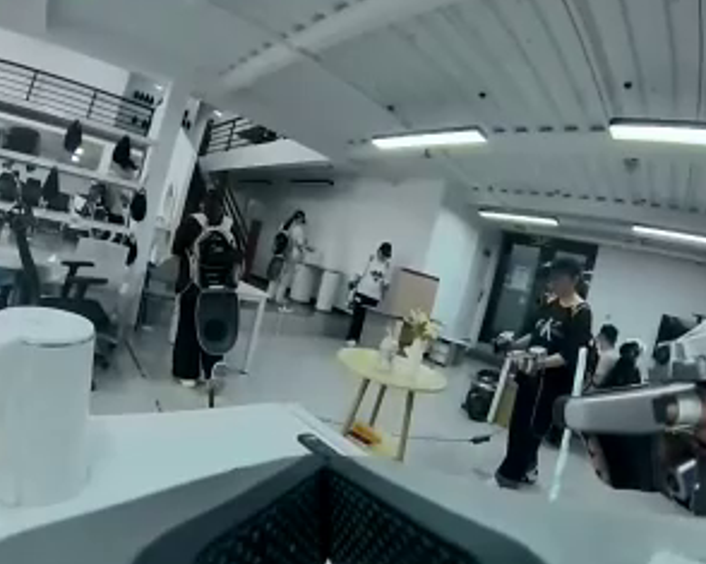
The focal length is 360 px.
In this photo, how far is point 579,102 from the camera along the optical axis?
248.9 cm

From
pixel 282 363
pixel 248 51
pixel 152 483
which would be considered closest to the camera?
pixel 152 483

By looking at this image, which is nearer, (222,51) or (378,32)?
(378,32)

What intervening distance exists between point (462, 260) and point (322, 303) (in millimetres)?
2182

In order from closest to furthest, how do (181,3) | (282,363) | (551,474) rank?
(181,3) → (551,474) → (282,363)

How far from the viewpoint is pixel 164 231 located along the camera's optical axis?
502.7 centimetres

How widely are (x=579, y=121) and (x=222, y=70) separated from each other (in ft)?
11.332

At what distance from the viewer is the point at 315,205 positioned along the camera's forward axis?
5.626 metres

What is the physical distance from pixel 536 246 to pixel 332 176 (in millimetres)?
3276

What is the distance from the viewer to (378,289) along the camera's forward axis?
4.915 metres

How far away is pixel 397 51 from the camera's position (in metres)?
2.515

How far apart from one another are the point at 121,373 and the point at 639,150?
4.613 metres

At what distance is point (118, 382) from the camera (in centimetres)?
214.7

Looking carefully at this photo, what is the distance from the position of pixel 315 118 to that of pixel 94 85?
6.188 m

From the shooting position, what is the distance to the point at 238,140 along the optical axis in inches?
222.20

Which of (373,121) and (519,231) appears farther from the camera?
(519,231)

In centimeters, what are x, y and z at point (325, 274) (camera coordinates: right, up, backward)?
(-40.8, 10.7, -539.4)

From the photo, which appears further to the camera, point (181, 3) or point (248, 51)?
point (248, 51)

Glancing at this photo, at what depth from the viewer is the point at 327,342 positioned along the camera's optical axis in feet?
16.214

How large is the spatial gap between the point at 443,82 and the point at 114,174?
296.5 centimetres

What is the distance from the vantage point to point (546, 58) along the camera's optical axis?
212.5cm

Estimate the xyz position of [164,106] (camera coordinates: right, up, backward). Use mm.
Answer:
(-1871, 1780, -3151)

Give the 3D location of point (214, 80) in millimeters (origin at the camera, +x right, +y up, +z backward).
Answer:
(-1421, 2137, -3355)
